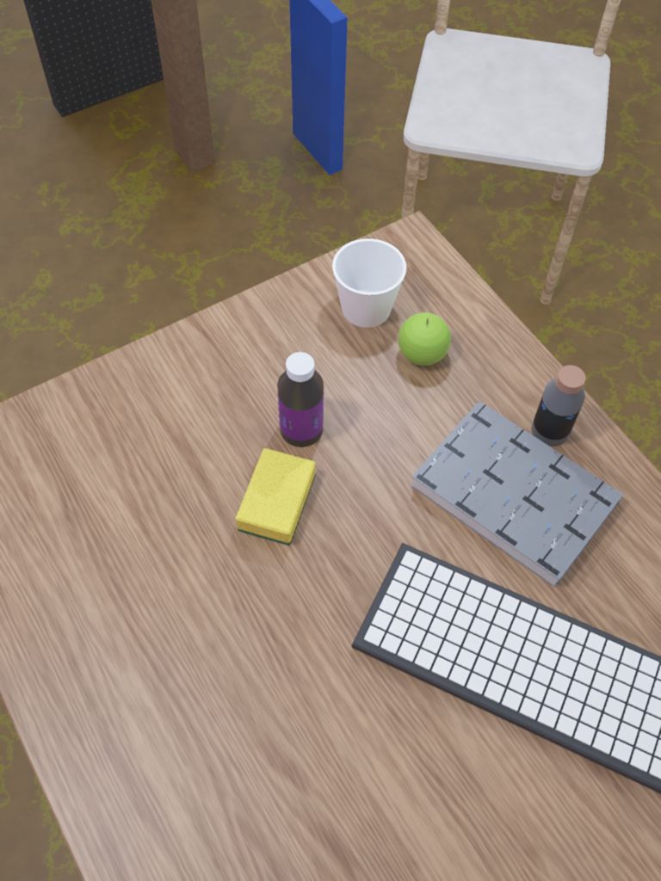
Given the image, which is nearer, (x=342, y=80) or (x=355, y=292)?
(x=355, y=292)

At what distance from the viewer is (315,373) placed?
1.037 metres

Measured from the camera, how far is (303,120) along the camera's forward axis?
264.0 centimetres

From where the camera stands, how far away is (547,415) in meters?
1.078

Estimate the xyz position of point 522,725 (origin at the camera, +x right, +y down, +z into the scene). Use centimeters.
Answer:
(19.1, 28.4, 93.8)

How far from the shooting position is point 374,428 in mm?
1131

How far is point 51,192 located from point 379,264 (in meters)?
1.703

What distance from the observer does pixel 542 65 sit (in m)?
2.212

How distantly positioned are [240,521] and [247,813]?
29.9 centimetres

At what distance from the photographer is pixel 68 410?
1.138 metres

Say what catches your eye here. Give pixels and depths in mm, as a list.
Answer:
- keyboard (520, 662): 965 mm
- bottle (559, 406): 1054 mm

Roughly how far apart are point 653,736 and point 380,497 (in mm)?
377

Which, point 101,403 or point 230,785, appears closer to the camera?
point 230,785

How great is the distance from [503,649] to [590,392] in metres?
1.428

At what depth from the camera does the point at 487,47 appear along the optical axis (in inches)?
88.35

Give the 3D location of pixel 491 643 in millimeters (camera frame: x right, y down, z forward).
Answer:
(166, 210, 975)

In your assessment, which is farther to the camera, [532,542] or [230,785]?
[532,542]

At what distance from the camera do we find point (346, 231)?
2551 mm
